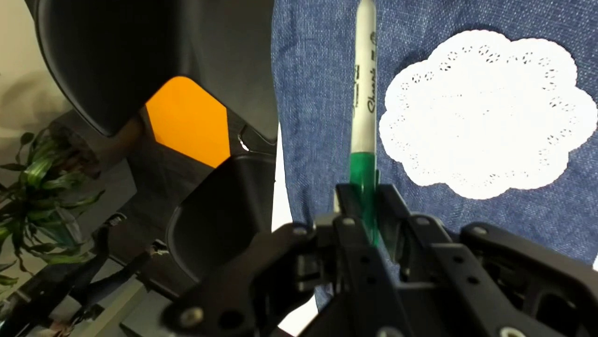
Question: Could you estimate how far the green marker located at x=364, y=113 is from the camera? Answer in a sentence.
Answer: The green marker located at x=364, y=113 appears at a camera distance of 16.9 cm.

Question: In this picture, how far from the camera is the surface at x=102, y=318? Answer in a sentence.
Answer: From the viewpoint of this photo, the surface at x=102, y=318 is 349.4 cm away.

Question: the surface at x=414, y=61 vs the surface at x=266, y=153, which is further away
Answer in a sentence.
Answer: Given the surface at x=414, y=61 and the surface at x=266, y=153, the farther one from the lens is the surface at x=266, y=153.

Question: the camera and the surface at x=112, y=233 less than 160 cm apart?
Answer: Nope

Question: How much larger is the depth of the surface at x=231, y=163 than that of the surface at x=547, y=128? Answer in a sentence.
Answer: The camera's distance to the surface at x=231, y=163 is greater than its distance to the surface at x=547, y=128 by 74.8 cm.

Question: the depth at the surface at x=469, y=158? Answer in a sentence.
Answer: The distance from the camera to the surface at x=469, y=158 is 49.1 cm.

